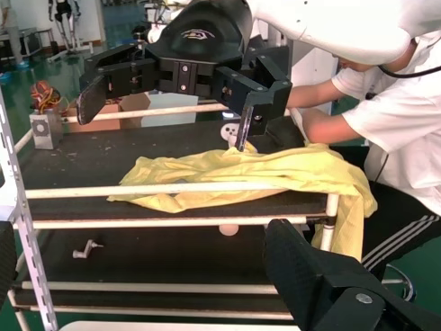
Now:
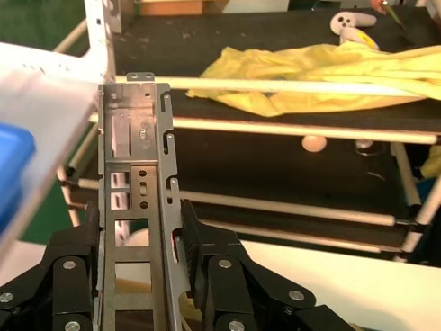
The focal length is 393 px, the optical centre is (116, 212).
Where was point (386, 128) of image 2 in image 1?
[268, 214]
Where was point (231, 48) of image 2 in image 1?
[144, 157]
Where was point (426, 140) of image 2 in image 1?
[299, 221]
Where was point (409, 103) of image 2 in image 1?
[279, 194]
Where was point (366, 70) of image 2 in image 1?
[242, 171]
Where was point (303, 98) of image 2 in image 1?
[200, 196]
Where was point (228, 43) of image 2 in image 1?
[142, 153]
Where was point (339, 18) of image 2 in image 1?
[226, 128]
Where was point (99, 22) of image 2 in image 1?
[9, 163]
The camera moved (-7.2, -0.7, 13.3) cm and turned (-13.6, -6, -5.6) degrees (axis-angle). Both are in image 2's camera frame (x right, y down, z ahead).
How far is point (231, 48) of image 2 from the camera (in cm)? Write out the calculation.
Match in image 1: (144, 157)
Lens distortion: small
Without the rotation = (144, 157) rotated by (13.6, 6, 5.6) degrees = (200, 61)
Parallax in x = 200 - 231 = -31 px
Pixels from centre = 200 - 116 = 84 px
Depth = (focal length × move right - pixels from centre × move ahead) / parallax = (393 × (-7.2) - 84 × 13.3) / (-31) = (-2829.6 - 1117.2) / (-31) = -3946.8 / (-31) = 127.3 cm
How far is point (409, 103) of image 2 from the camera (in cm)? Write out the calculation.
Match in image 1: (279, 194)
Lens distortion: small
Without the rotation = (279, 194) rotated by (13.6, 6, 5.6) degrees = (343, 114)
Parallax in x = 343 - 409 = -66 px
Pixels from centre = 343 - 116 = 227 px
Depth = (focal length × move right - pixels from centre × move ahead) / parallax = (393 × (-7.2) - 227 × 13.3) / (-66) = (-2829.6 - 3019.1) / (-66) = -5848.7 / (-66) = 88.6 cm
